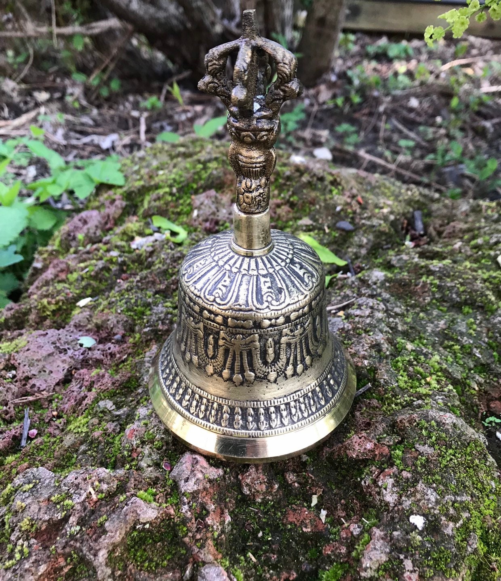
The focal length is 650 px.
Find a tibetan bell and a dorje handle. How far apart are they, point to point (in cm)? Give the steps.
Tibetan bell: pixel (250, 295), depth ≈ 24.8 cm
Dorje handle: pixel (252, 123), depth ≈ 22.6 cm
Difference across the image ≈ 6.0 cm
Depth difference = 24.8 − 22.6 = 2.2 cm
Straight-line distance = √(difference across the image² + depth difference²) = √(6.0² + 2.2²) = 6.4 cm
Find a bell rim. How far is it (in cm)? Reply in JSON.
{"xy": [253, 444], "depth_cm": 26.1}
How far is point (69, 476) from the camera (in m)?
0.26
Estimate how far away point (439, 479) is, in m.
0.26
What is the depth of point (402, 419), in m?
0.28
